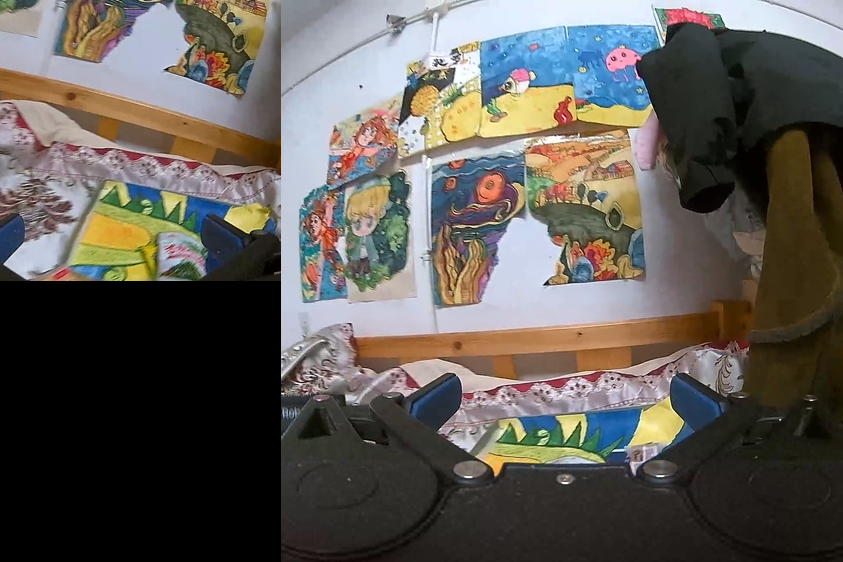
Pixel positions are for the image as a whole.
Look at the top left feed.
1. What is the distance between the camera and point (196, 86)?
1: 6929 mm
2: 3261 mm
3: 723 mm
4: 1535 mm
3
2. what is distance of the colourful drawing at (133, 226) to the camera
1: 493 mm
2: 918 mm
1
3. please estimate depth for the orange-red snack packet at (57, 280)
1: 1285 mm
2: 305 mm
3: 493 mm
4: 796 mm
2
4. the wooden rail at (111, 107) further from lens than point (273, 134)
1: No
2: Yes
1
